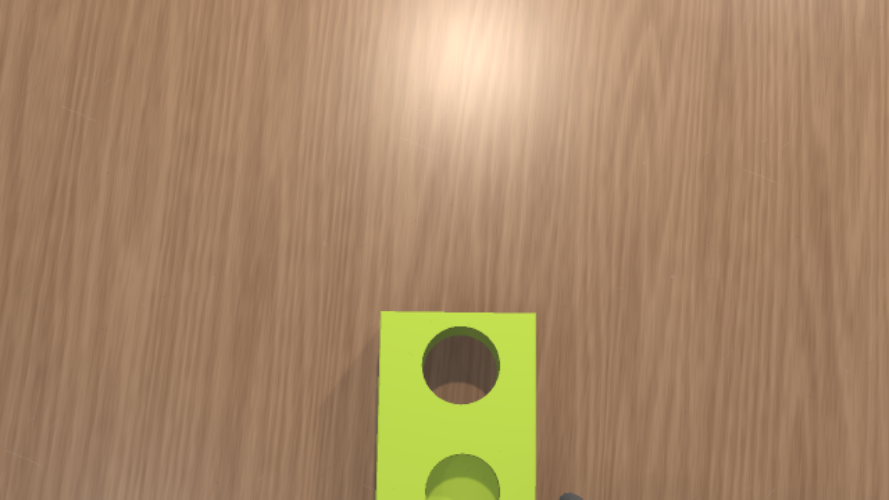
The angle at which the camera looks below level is 79°.
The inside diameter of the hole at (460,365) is 0.040 m.
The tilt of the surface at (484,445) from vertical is 90°.
